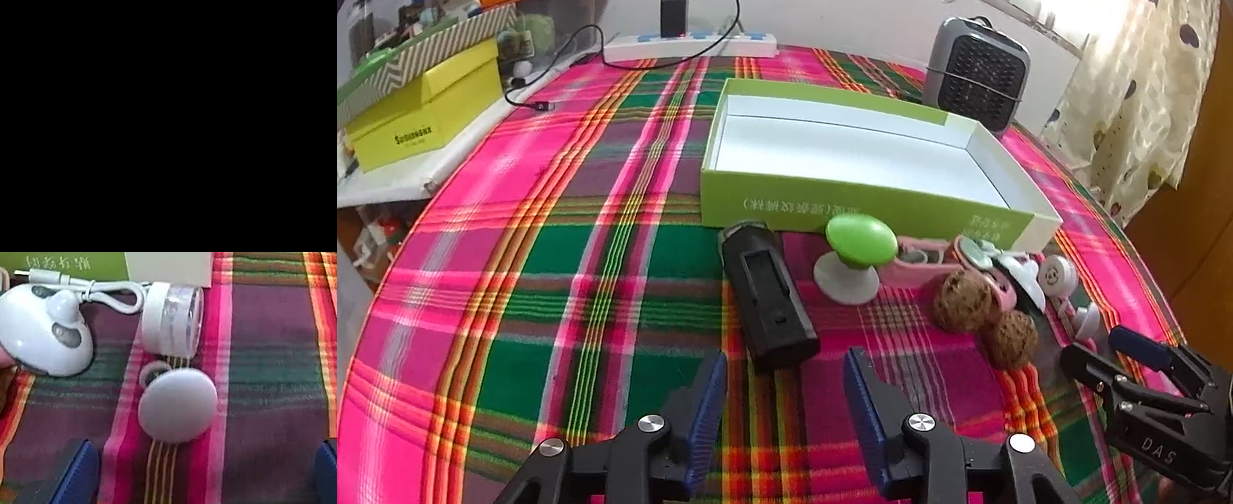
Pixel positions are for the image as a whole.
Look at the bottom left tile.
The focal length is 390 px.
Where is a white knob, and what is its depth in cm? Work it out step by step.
Position in the image: (176, 405)
Edges: (138, 410), (218, 402)
Size in the image = sqrt((218 - 138)^2 + (410 - 402)^2) = 80 px
Actual size: about 2.5 cm
Depth = focal length * actual size / size in the image = 390 * 2.5 / 80 = 12.2 cm
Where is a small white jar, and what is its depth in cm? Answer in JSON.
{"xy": [173, 316], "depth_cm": 13.4}
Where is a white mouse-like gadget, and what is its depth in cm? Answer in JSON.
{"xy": [42, 329], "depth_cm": 13.0}
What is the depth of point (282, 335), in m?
0.16
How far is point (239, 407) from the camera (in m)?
0.14
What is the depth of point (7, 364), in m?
0.14
